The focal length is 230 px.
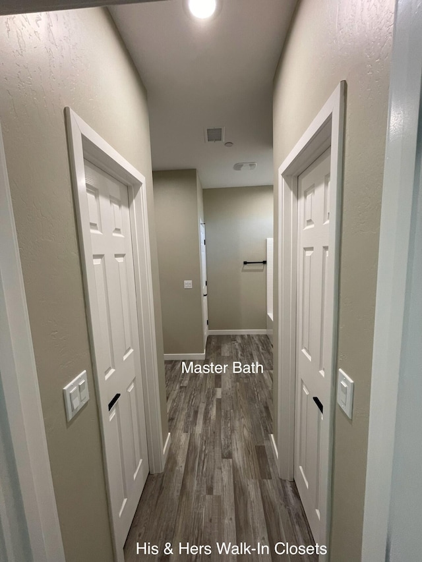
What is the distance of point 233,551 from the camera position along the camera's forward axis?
1229 millimetres

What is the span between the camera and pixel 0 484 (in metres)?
0.48

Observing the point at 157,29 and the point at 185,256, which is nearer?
the point at 157,29

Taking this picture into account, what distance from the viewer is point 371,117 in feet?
1.97

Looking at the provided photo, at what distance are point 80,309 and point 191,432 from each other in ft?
5.87

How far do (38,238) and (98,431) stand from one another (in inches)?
32.2

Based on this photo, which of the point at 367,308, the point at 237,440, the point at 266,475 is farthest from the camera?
the point at 237,440

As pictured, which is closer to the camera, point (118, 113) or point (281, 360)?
point (118, 113)

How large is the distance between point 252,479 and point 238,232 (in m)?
3.47

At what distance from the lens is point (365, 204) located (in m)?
0.64

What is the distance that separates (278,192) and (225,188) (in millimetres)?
2871

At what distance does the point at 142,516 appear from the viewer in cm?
141

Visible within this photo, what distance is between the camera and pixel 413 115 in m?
0.35

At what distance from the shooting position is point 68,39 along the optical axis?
2.66ft

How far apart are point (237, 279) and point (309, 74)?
11.3ft

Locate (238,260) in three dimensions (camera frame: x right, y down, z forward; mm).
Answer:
(509, -380, 4273)

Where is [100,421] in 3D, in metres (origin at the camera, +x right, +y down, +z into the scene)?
(-0.47, 0.60, 0.98)

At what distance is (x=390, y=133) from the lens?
394mm

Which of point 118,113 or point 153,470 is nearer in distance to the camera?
point 118,113

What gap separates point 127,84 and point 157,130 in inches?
35.8

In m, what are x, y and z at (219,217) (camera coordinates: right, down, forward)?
(0.16, -1.16, 4.22)

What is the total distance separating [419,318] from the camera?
0.36 metres

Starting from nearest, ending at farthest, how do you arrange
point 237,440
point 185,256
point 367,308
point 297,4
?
point 367,308 → point 297,4 → point 237,440 → point 185,256
